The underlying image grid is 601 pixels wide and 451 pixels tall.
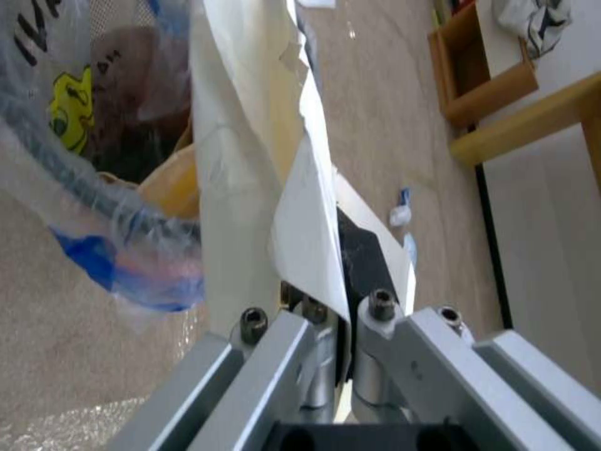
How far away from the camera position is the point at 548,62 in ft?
5.388

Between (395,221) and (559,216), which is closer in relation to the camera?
(395,221)

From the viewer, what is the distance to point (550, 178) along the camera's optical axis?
1.700 m

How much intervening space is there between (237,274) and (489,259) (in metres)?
2.095

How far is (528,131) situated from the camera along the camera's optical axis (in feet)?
5.287

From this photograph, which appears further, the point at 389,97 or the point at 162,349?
the point at 389,97

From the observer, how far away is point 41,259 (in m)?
0.429

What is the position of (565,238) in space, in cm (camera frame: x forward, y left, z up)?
(165.0, -145.0, -5.8)

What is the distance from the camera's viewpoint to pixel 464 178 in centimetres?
179.3

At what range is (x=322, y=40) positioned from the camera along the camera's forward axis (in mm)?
1036

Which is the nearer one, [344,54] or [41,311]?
[41,311]

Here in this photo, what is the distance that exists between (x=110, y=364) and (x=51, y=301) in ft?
0.346

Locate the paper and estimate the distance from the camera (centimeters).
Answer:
(250, 156), 14.1 centimeters

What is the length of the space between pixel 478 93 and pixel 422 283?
966 millimetres

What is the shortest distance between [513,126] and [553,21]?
1.220ft

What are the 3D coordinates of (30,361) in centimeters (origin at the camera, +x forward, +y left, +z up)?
(40.2, 35.7, -13.7)

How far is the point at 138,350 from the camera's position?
0.490 meters

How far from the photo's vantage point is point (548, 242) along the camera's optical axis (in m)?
1.699
